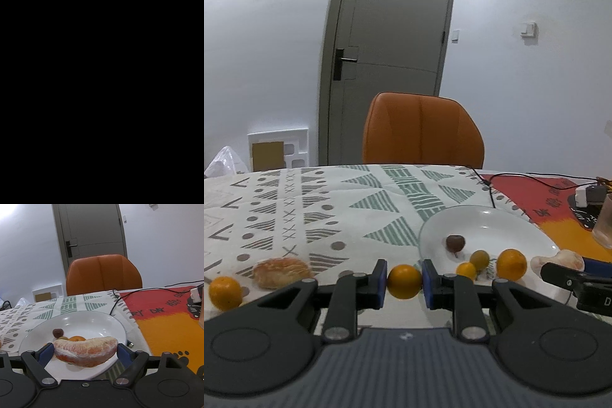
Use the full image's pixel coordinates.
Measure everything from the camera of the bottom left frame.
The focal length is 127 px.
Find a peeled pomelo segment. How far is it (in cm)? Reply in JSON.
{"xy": [85, 350], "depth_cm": 12.1}
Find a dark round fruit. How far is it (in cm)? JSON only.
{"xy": [57, 332], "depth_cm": 27.5}
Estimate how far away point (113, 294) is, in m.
0.466
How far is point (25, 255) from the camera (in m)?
1.486
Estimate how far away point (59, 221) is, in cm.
129.9
